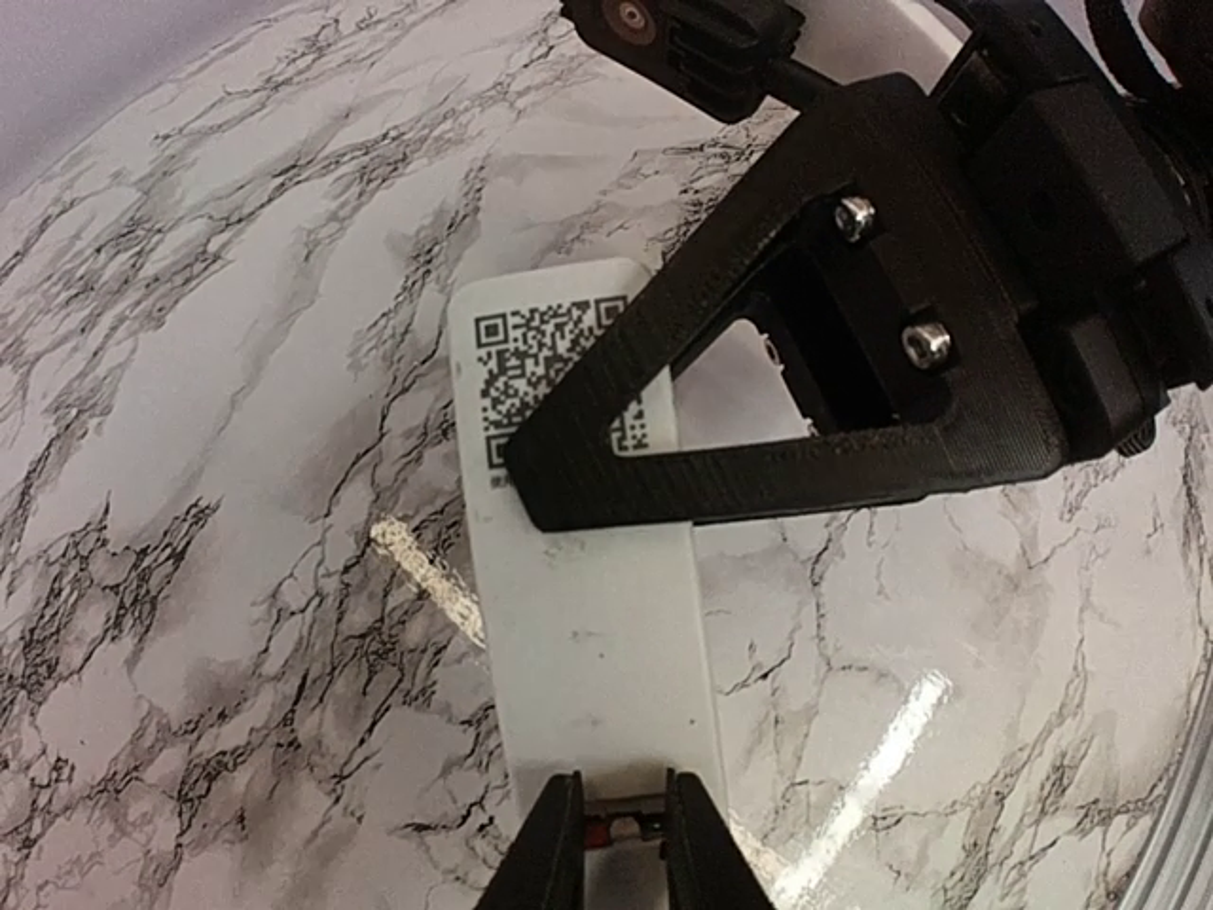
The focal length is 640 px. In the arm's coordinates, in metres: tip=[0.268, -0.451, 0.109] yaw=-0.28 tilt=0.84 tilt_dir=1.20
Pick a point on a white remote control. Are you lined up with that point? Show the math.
White remote control: at (588, 626)
Spot straight below the gripper: (624, 800)
Gap right in the image ≈ -0.005 m
Gap up in the image ≈ 0.028 m
Image right, in the arm's axes = (cos(yaw), sin(yaw)) = (cos(-0.28), sin(-0.28)) = (0.961, -0.276)
Image up, in the arm's axes = (-sin(yaw), cos(yaw)) = (0.276, 0.961)
Move = gap right × image right + gap up × image up = -0.005 × (0.961, -0.276) + 0.028 × (0.276, 0.961) = (0.003, 0.028) m
New position = tip + move = (0.268, -0.451) + (0.003, 0.028) = (0.271, -0.423) m
Distance to move = √(0.003² + 0.028²) = 0.028 m
Lined up (within 0.02 m)? 0.028 ≥ 0.02, so no
